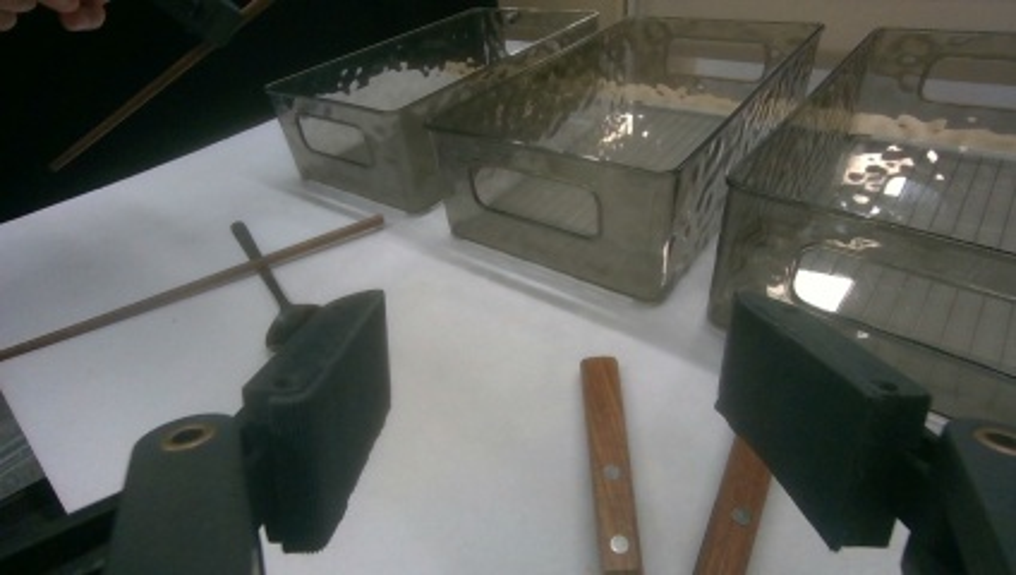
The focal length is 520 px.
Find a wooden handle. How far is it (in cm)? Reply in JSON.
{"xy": [602, 377], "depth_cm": 22.5}
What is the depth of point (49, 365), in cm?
29.2
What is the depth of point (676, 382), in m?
0.231
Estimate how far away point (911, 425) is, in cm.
6.5
